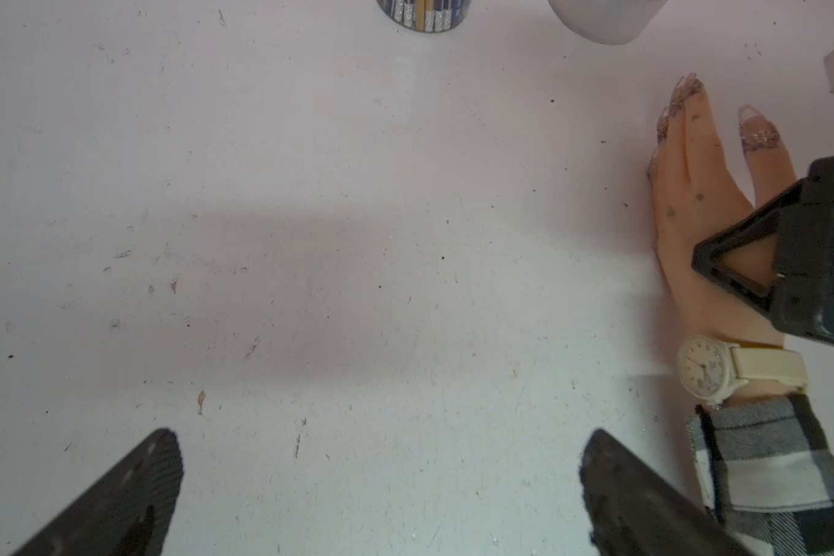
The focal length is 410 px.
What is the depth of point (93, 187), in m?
0.252
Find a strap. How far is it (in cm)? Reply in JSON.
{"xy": [761, 362], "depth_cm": 20.5}
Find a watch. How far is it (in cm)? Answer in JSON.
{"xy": [720, 365], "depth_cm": 21.3}
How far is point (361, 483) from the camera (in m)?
0.215
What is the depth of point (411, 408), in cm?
23.2
